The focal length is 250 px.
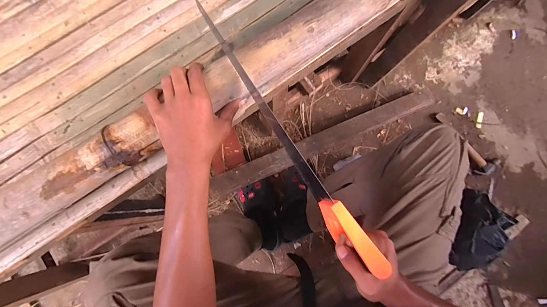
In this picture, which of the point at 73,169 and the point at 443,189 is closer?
the point at 73,169

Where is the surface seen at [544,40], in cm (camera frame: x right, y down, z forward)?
(99.3, -41.5, 92.6)

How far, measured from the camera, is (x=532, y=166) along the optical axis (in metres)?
0.850

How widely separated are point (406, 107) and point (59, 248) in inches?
47.26

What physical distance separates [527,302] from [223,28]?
115.8 centimetres

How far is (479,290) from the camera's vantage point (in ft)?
2.551

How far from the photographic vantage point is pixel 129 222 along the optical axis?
571 mm

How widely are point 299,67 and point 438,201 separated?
1.252 feet

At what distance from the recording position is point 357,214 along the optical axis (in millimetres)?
639

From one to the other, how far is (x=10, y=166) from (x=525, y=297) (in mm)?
1327

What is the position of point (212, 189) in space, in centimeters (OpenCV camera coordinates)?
(-17.9, 10.5, 74.0)

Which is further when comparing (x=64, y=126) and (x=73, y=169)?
(x=64, y=126)

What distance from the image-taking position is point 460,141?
0.537m

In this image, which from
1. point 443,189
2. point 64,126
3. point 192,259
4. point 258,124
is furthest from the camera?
point 258,124

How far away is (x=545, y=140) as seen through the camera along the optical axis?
862 millimetres

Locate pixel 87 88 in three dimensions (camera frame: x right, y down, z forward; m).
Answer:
(-0.314, -0.110, 0.427)

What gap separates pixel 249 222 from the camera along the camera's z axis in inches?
26.36

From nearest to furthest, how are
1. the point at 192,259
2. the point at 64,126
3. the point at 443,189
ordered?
the point at 192,259 → the point at 64,126 → the point at 443,189

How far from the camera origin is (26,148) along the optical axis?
40.5cm

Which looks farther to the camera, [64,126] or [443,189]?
[443,189]

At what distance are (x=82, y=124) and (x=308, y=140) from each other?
22.25 inches

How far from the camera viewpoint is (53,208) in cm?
34.7

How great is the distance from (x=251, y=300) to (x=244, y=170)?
38.0cm
